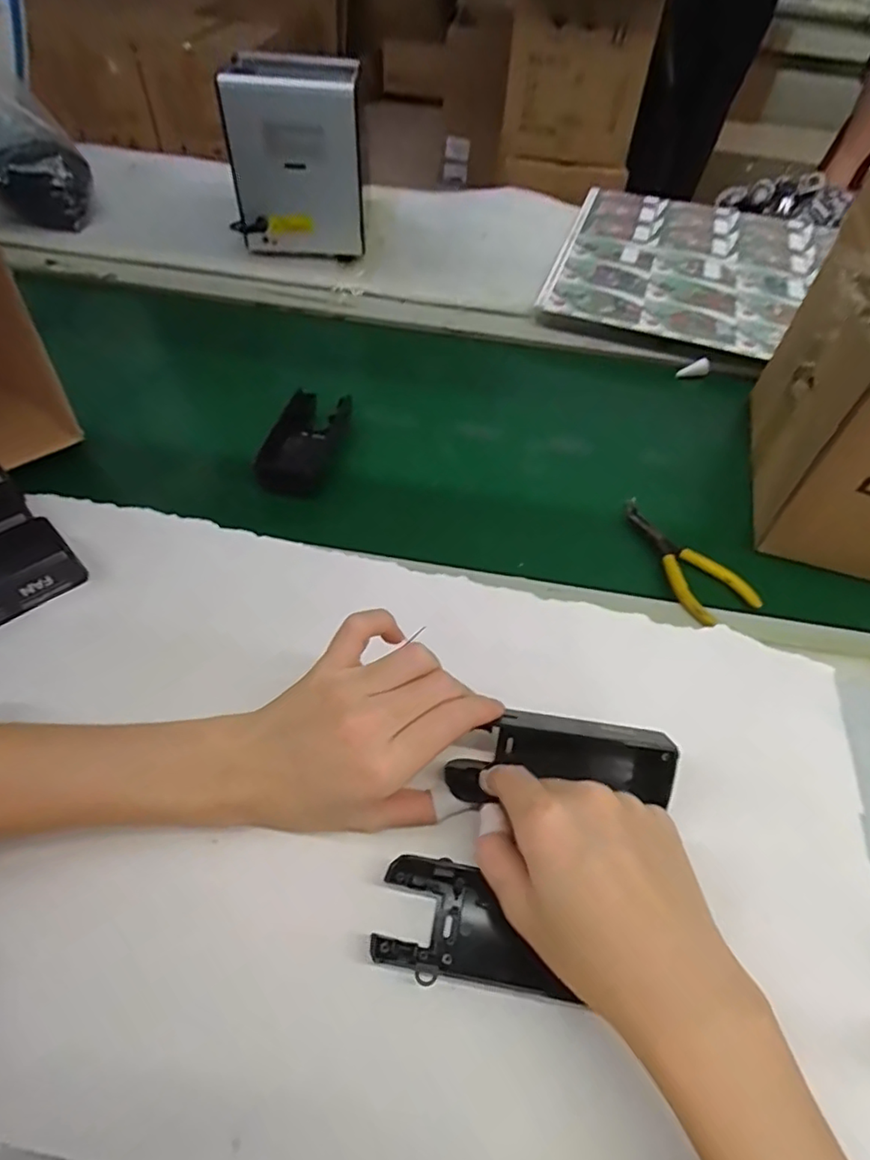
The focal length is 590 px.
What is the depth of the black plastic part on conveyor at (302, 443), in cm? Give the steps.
Edge pixels: (344, 396), (293, 497)
True size parallel to the image plane ≈ 8.8 cm
Apparent size = √((344 - 293)² + (497 - 396)²) = 113 px
Distance from the camera = focal length · true size / apparent size = 590 · 8.8 / 113 = 45.9 cm
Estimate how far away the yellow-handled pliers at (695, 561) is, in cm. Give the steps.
Edge pixels: (624, 510), (761, 608)
True size parallel to the image plane ≈ 12.2 cm
Apparent size = √((761 - 624)² + (608 - 510)²) = 168 px
Distance from the camera = focal length · true size / apparent size = 590 · 12.2 / 168 = 42.8 cm
